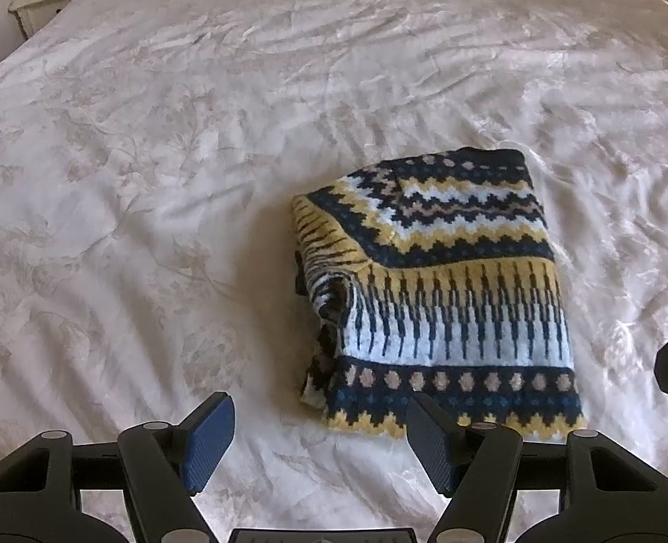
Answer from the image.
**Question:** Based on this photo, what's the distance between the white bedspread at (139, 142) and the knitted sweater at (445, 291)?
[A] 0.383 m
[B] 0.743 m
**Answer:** [A]

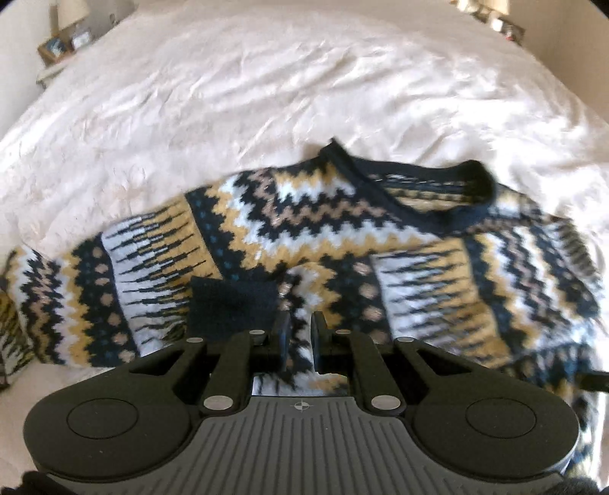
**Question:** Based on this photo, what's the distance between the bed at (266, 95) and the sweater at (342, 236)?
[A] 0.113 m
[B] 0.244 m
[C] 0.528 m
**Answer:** [B]

